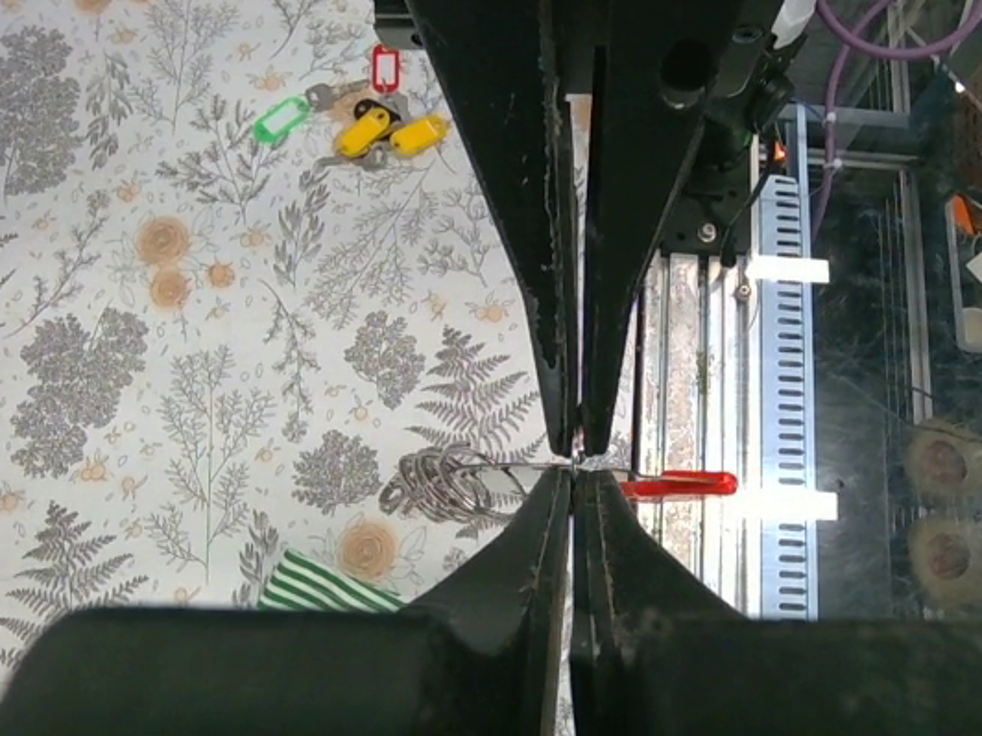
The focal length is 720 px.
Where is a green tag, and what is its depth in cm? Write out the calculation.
Pixel: (272, 128)
Edge pixels: (257, 139), (304, 100)
Size in pixels = sqrt((304 - 257)^2 + (139 - 100)^2) = 61 px
Physical size ≈ 4.9 cm
Distance = focal length * physical size / size in pixels = 720 * 4.9 / 61 = 57.8 cm
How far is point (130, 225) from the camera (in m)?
0.548
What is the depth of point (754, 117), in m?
0.470
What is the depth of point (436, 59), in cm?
9.6
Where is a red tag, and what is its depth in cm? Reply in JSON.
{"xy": [383, 85], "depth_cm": 58.5}
